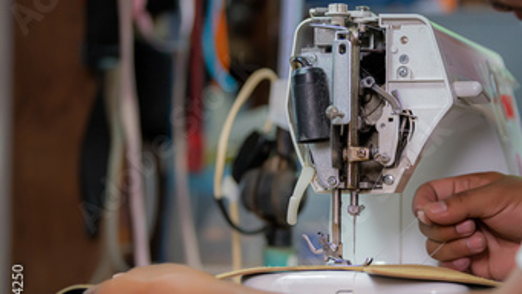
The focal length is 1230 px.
Prompt: How far apart, point to point, are pixel [458, 190] and the sewing machine at [394, 123]?
Response: They're about 0.11 m apart.

Prompt: Could you estimate how far the sewing machine is from the camera?
Response: Approximately 1.20 m.

Prompt: Of pixel [297, 276] and pixel [482, 140], which has the smaller depth?
Response: It looks like pixel [297, 276] is nearer.

Prompt: How far apart, point to point, are pixel [482, 140] and pixel [297, 276]?
Response: ~0.32 m

Prompt: If I'm looking through this camera, how far away is pixel [354, 135]?
Response: Maybe 1.19 m.

